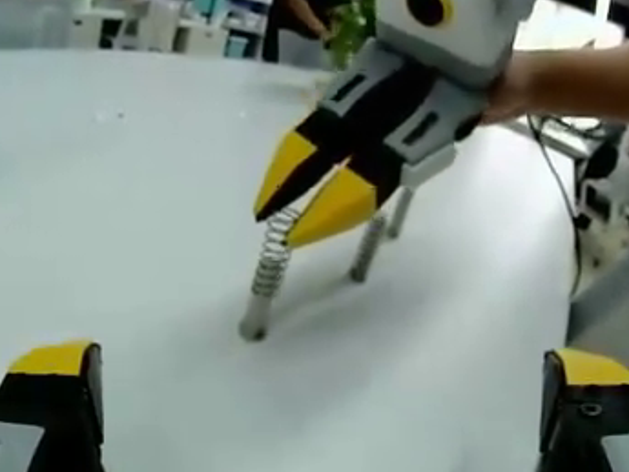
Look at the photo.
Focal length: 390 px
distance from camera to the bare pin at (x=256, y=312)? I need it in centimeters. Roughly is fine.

Around 22 cm

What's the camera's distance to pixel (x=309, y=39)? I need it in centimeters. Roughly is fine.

Around 142 cm

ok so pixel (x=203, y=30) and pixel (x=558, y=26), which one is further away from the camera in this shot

Pixel (x=558, y=26)

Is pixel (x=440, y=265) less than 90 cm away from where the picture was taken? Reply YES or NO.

YES

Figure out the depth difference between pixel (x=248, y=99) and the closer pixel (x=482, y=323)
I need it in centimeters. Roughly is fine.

Around 47 cm

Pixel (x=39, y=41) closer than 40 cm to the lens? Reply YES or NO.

NO

